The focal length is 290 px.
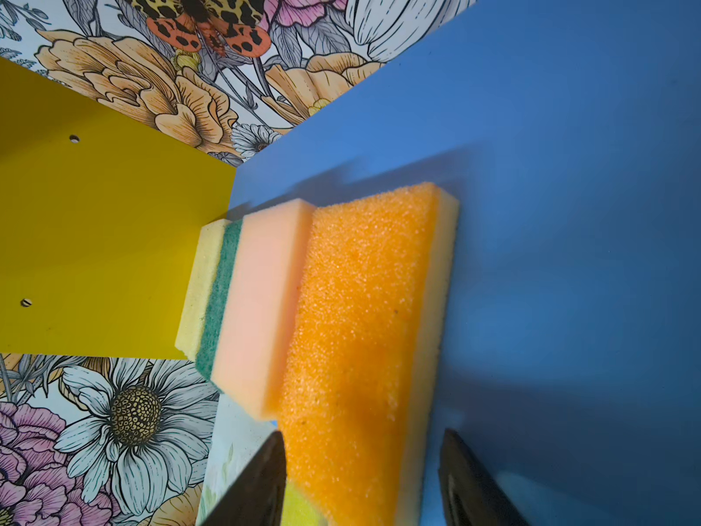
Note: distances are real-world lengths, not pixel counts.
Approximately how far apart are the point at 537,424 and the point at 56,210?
1.133 ft

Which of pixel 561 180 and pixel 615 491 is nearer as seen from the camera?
pixel 615 491

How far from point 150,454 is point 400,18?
75.7 centimetres

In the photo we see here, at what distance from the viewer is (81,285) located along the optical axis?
25.6cm

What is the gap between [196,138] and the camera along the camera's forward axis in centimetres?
54.6

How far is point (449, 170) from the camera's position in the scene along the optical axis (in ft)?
0.392

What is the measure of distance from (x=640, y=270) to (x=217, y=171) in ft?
1.146

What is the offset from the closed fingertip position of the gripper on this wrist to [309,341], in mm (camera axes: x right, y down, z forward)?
(-21, -22, 39)

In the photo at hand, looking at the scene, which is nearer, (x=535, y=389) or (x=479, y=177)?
(x=535, y=389)

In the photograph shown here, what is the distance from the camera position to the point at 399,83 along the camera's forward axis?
156 millimetres

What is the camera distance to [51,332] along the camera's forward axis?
244mm

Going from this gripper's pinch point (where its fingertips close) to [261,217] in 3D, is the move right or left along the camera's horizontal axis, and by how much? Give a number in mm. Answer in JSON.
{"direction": "left", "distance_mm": 56}

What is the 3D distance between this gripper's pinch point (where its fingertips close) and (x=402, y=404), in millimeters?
19

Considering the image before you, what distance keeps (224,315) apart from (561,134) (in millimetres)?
187

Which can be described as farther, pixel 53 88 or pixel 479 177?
pixel 53 88

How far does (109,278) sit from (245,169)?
0.154 meters

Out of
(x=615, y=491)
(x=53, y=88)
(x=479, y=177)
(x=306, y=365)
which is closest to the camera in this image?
(x=615, y=491)

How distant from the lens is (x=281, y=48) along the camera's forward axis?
1.118 feet

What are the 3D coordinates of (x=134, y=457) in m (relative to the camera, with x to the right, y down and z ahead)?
(-0.402, 0.340, 0.548)

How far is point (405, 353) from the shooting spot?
0.093 metres

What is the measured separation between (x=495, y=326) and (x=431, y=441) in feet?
0.142

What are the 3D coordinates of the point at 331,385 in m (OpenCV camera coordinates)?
(-0.007, 0.045, 0.113)

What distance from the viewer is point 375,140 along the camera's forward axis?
160mm

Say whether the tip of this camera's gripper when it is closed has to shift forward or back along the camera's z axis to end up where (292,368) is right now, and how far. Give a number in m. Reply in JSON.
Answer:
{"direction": "forward", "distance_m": 0.044}

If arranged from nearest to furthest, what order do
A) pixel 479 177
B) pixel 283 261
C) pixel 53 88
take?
pixel 479 177
pixel 283 261
pixel 53 88

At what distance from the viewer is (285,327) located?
141mm

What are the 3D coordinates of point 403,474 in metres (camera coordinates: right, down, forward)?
(0.017, 0.062, 0.089)
